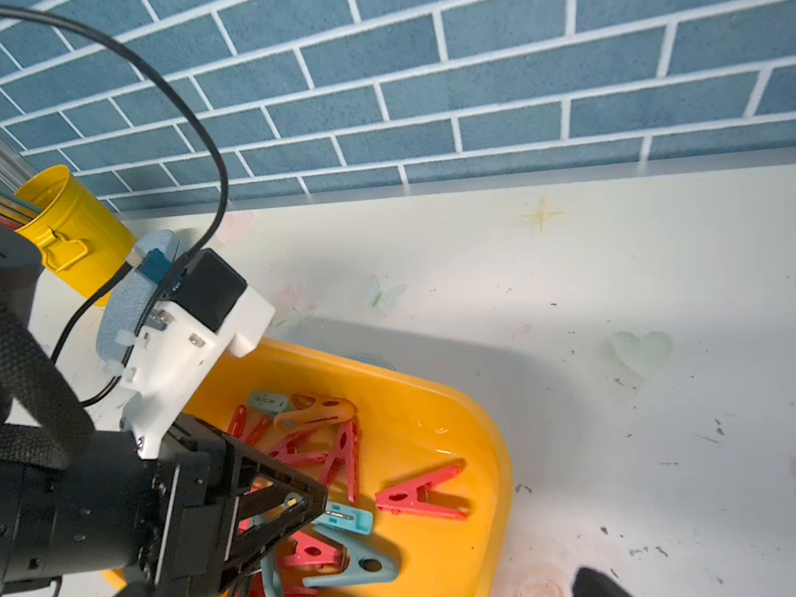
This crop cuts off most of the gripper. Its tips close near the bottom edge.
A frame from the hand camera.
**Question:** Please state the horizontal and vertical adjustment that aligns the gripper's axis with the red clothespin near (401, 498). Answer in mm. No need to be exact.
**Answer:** right 29 mm and down 119 mm

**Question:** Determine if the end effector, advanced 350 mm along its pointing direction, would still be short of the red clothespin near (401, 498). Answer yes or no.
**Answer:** no

